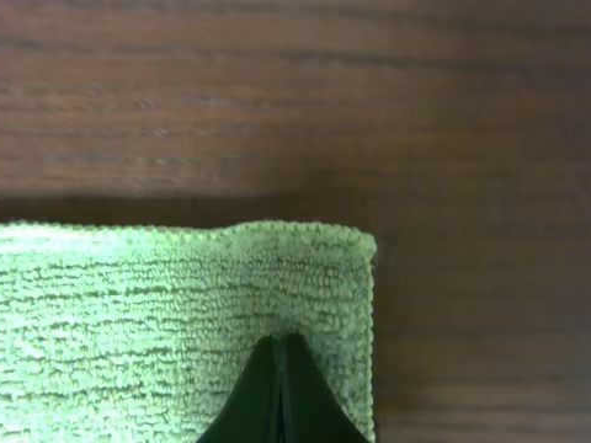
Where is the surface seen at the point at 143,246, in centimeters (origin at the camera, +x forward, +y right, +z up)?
(9.4, -3.6, -0.6)

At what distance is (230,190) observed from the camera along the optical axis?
9.6 cm

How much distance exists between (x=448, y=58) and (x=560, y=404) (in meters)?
0.087

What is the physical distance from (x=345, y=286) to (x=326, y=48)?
5.7 centimetres

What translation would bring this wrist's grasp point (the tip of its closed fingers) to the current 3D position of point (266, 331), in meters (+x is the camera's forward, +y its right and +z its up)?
(0.000, -0.002, 0.008)

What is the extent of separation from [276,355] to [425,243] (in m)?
0.044

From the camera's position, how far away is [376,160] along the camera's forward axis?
9.6 cm

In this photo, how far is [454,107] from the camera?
0.316 feet

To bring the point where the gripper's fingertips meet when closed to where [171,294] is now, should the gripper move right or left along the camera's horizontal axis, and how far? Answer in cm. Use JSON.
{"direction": "left", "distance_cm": 2.5}

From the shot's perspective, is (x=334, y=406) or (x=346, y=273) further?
(x=346, y=273)

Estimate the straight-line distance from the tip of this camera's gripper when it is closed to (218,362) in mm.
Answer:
14

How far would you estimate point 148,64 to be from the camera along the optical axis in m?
0.095

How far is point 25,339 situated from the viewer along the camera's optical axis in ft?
0.310

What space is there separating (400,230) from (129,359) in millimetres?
73

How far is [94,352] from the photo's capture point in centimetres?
9.5

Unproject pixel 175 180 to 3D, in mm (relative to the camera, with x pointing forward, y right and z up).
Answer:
(96, -29, 10)

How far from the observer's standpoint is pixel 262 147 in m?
0.096

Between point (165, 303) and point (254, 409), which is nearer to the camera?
point (254, 409)

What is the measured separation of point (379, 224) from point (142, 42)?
0.239 ft

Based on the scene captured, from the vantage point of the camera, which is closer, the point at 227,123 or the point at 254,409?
the point at 254,409

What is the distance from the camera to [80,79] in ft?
0.313

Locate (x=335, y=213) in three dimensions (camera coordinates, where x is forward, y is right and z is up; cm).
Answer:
(9.7, 0.9, 0.2)

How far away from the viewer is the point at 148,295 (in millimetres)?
94

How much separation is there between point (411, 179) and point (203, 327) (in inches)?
2.41
